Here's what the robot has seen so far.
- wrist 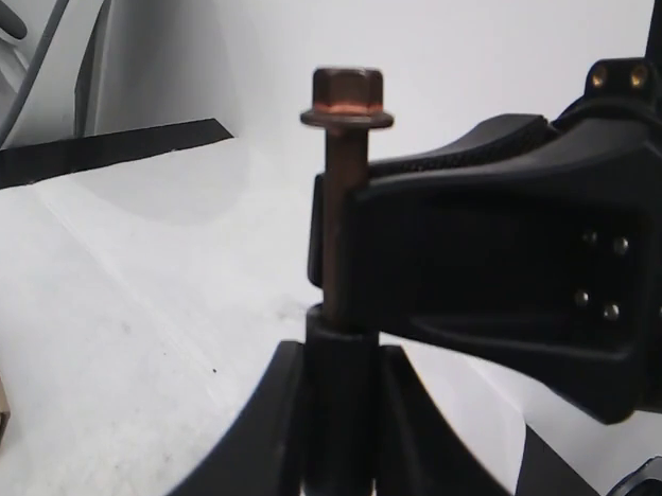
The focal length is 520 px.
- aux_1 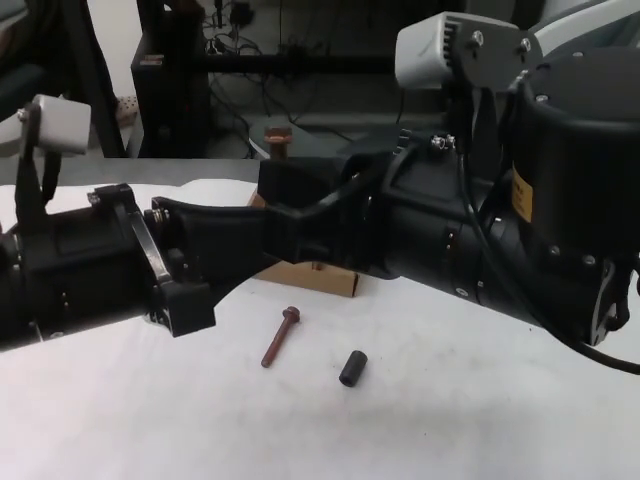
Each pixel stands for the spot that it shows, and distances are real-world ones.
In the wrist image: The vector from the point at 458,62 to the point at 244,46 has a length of 276 millimeters.
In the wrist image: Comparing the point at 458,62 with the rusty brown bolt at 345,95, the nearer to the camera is the rusty brown bolt at 345,95.
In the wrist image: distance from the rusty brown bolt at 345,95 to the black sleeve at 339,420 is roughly 60 millimeters
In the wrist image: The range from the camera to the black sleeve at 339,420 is 101 millimeters.
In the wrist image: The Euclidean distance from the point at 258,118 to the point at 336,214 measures 580 millimeters.
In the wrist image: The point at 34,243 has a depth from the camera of 405 millimeters.
